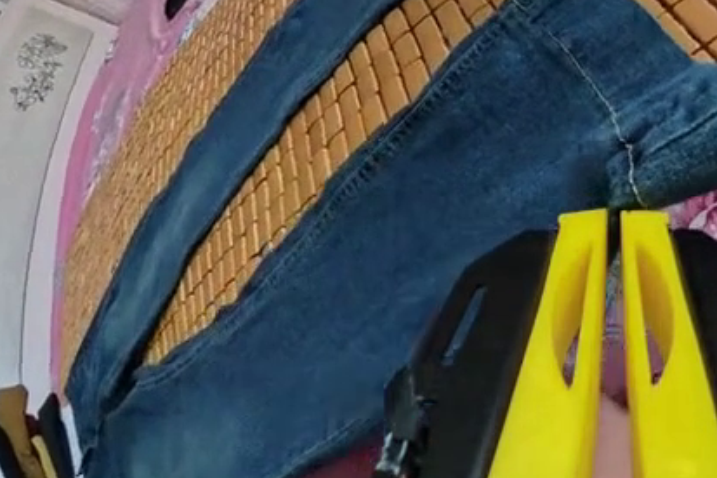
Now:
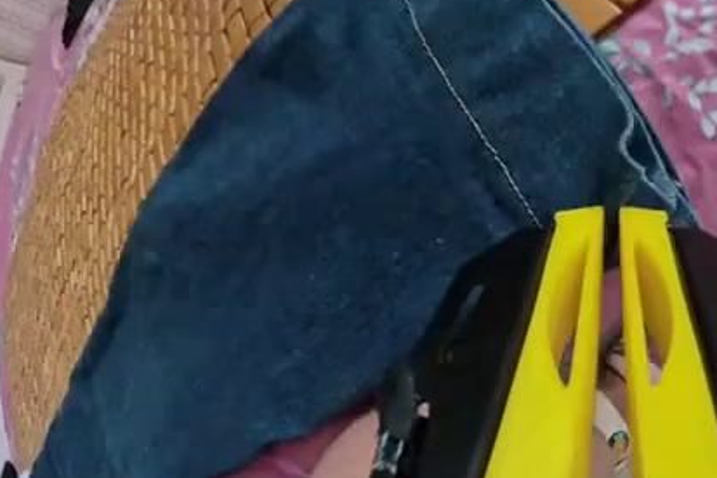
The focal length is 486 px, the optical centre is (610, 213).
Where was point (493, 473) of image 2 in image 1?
on the gripper
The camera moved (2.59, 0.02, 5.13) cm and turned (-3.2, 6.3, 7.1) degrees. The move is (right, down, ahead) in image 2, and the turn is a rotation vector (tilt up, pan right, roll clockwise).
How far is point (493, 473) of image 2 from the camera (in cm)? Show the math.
Match in image 1: it moves with the camera, so can't triangulate
Depth ~ 6.2 cm
